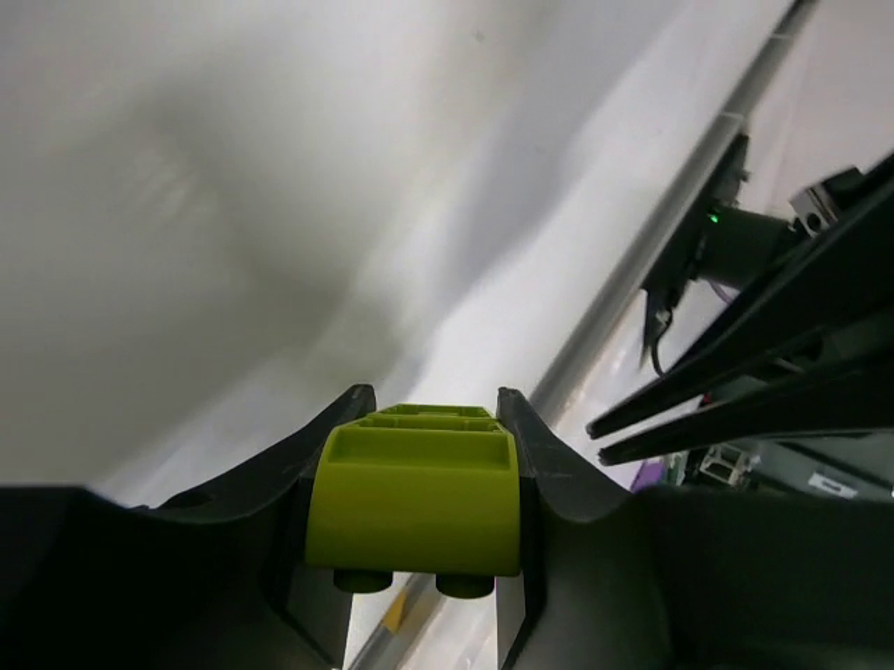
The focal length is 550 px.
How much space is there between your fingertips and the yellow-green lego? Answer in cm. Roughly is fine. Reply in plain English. My estimate: 6 cm.
